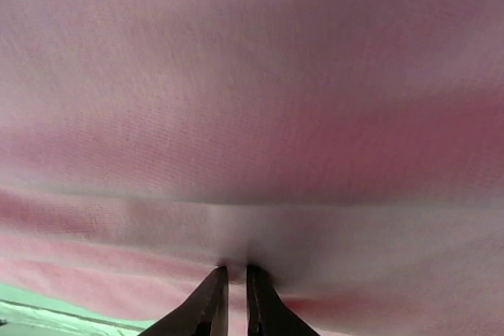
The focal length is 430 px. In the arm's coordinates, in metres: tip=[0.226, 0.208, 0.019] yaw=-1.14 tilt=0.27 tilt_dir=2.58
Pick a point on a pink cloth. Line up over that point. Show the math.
Pink cloth: pixel (366, 126)
Spot straight below the gripper: (238, 273)
Error right in the picture ~ 0.028 m
Error up in the picture ~ 0.075 m
Picture right, in the arm's axes = (cos(yaw), sin(yaw)) = (cos(-1.14), sin(-1.14)) = (0.418, -0.909)
Picture up, in the arm's axes = (-sin(yaw), cos(yaw)) = (0.909, 0.418)
Move = error right * picture right + error up * picture up = 0.028 * (0.418, -0.909) + 0.075 * (0.909, 0.418) = (0.080, 0.006) m
Goal = tip + move = (0.226, 0.208) + (0.080, 0.006) = (0.306, 0.214) m
Length of the move = sqrt(0.080**2 + 0.006**2) = 0.080 m
Lined up to begin with (within 0.02 m)? 0.080 >= 0.02, so no
